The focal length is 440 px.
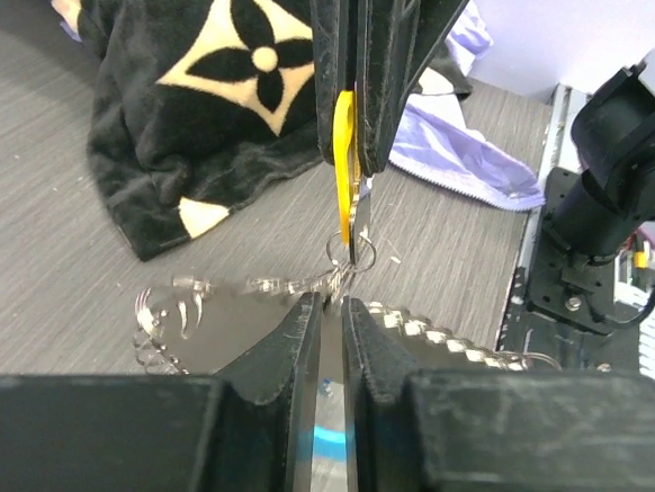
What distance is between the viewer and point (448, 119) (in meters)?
0.434

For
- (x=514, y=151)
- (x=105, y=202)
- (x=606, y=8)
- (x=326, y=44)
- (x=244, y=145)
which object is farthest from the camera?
(x=606, y=8)

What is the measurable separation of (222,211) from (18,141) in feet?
0.685

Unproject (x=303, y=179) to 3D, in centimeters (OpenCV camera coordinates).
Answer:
(-2.3, -6.3, 42.1)

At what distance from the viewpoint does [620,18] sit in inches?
21.18

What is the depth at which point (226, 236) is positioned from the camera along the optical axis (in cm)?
36.4

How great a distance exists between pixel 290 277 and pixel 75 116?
283 mm

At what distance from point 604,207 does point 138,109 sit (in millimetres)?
386

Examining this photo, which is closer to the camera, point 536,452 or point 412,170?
point 536,452

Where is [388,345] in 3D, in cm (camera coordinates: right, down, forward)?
(1.4, 2.2, 9.8)

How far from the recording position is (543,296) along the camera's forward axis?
355mm

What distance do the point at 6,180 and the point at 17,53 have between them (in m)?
0.212

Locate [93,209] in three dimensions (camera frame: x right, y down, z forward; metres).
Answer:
(-0.192, -0.030, 0.365)

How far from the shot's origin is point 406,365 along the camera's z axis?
8.6 cm

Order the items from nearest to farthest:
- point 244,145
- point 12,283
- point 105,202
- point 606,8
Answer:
point 12,283
point 105,202
point 244,145
point 606,8

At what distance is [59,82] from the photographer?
46.9 centimetres

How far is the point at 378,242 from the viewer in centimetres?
38.1

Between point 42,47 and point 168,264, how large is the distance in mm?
356

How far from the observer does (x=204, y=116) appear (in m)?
0.365

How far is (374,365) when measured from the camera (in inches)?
3.37

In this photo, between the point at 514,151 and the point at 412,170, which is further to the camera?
the point at 514,151

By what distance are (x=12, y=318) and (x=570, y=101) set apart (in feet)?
2.167

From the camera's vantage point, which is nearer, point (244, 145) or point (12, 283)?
point (12, 283)
